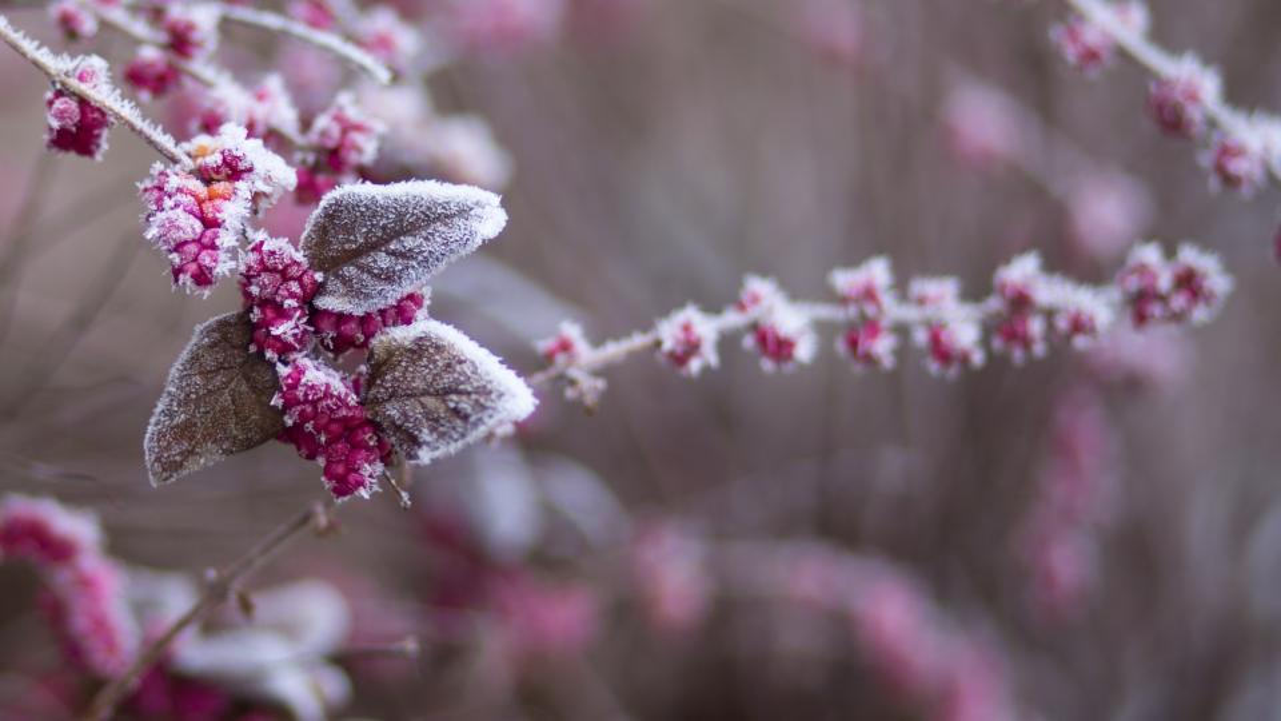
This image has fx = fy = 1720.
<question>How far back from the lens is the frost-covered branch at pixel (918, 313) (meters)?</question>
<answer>That's 0.256 m.</answer>
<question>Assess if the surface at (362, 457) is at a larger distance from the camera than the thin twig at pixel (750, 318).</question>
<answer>No</answer>
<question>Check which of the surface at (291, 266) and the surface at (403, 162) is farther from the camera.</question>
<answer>The surface at (403, 162) is further away.</answer>
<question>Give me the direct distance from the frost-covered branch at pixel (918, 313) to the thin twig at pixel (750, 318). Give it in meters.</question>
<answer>I get 0.025 m.</answer>
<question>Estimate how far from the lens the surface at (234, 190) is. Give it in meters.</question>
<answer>Around 0.214 m.</answer>
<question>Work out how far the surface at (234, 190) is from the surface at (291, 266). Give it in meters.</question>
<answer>0.012 m or so.</answer>
